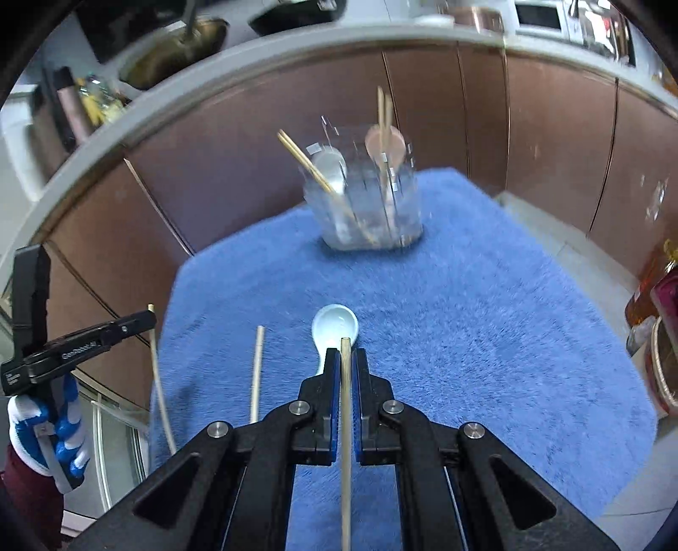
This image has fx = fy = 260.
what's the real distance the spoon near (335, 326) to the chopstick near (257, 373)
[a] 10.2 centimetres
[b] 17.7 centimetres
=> a
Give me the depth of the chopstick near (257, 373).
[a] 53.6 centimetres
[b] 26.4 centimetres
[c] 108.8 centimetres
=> b
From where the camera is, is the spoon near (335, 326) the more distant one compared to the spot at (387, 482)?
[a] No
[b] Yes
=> b
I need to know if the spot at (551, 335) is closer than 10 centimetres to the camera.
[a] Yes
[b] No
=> b
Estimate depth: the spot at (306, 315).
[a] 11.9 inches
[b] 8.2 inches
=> a
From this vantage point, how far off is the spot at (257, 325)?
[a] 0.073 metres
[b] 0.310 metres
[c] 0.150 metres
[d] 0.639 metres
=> b
